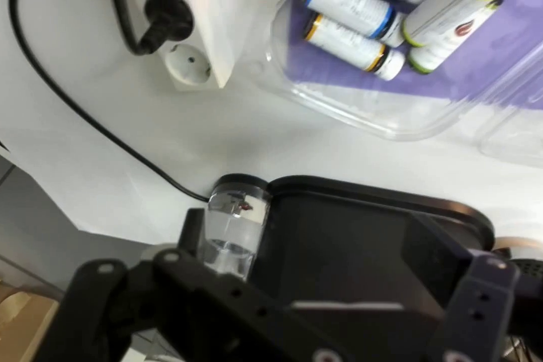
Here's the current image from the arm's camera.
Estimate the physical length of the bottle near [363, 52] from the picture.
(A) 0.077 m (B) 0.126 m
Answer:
(A)
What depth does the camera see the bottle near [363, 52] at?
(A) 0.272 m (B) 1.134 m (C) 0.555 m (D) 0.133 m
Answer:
(A)
